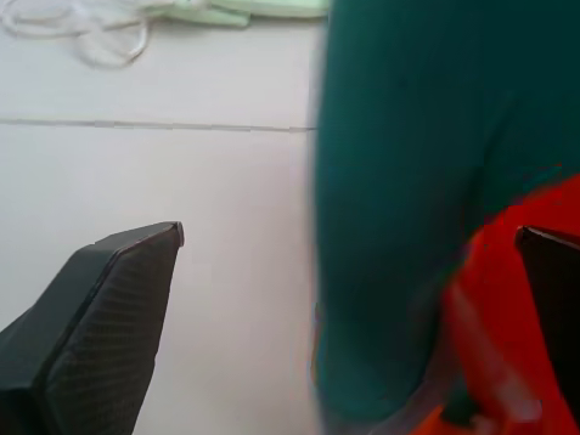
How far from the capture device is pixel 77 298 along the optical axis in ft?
0.216

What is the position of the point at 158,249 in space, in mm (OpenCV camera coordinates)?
(-24, 6, 90)

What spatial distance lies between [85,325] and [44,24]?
14.18 inches

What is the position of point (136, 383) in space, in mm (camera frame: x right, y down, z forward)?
(-25, 27, 80)

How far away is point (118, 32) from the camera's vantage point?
0.341 meters

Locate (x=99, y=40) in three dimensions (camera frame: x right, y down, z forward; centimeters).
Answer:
(-13.1, -12.2, 33.8)

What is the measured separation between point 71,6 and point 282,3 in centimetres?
15.9

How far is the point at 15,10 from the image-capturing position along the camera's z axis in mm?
363

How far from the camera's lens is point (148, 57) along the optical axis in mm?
329

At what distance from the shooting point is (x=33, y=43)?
343 millimetres

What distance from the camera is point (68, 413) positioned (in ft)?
0.199

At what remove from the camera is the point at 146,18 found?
349mm

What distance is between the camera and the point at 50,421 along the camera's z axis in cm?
5.9

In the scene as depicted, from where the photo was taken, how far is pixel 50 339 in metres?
0.060

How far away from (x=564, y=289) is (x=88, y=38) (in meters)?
0.348

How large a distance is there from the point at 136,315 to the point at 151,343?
0.012 meters
